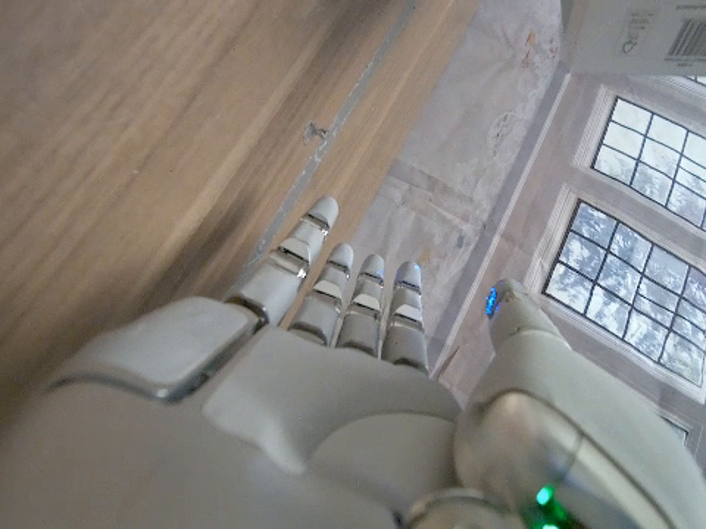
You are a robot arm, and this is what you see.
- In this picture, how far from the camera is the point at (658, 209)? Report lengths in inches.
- Its depth is about 19.9 in.
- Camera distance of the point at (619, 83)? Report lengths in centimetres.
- Around 58.7 cm.
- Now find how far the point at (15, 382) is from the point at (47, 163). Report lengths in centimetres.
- roughly 7.1 cm
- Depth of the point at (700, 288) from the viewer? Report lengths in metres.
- The depth is 0.478 m.
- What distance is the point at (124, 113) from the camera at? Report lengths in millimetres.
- Approximately 109 mm.
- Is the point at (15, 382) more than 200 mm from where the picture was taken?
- no
